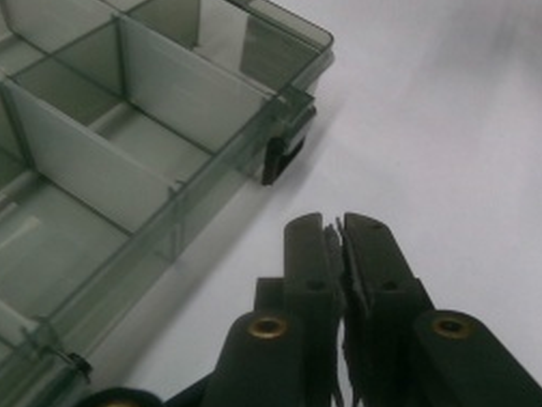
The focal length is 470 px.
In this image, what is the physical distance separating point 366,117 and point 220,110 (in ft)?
0.271

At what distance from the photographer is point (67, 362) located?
4.12 inches

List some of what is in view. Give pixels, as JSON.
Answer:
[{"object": "smoky clear plastic compartment box", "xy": [48, 149]}]

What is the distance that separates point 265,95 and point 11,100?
76 mm

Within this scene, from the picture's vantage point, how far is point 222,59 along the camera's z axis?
0.221 m

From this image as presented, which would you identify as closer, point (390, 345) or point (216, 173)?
point (390, 345)

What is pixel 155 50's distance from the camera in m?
0.169

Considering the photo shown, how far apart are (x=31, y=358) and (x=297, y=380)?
0.226ft

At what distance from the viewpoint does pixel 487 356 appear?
6.1 centimetres

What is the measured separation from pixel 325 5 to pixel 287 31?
0.322ft

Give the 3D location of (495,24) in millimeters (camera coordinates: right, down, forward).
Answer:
(145, -115, 298)

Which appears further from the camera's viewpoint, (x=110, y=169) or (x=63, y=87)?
(x=63, y=87)

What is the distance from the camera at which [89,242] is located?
0.157m

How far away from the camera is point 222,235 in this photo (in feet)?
0.557

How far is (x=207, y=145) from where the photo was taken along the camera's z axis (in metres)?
0.188

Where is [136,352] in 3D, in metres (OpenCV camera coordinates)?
(-0.040, 0.045, 0.140)

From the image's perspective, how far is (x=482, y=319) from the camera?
16.9cm

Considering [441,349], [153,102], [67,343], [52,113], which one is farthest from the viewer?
[153,102]
